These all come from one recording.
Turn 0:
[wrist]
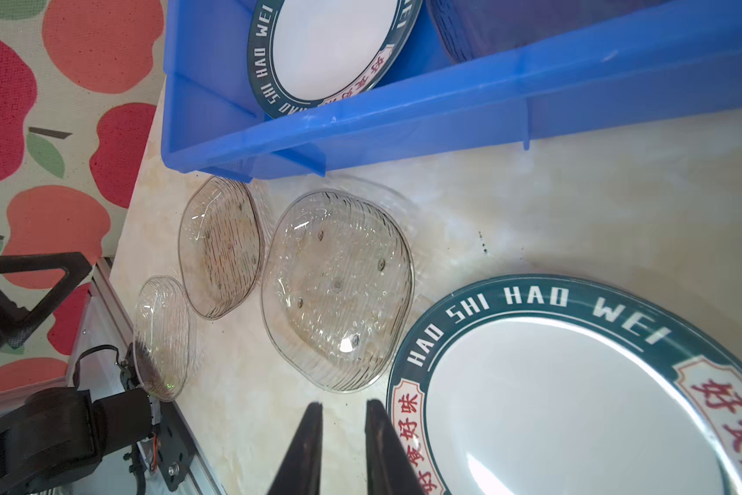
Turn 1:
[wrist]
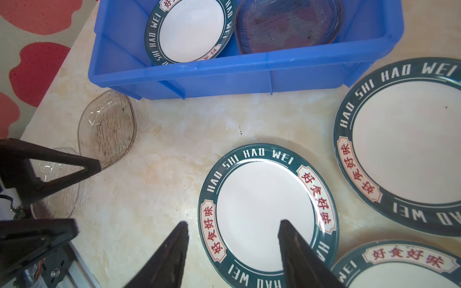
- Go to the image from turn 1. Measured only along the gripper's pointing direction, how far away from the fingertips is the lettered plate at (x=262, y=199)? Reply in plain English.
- About 10.5 cm.
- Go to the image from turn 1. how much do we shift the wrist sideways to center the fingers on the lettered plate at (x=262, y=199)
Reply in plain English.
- Just about 4.3 cm to the right.
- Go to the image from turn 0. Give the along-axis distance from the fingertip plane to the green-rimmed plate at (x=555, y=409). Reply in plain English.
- Roughly 4.8 cm.
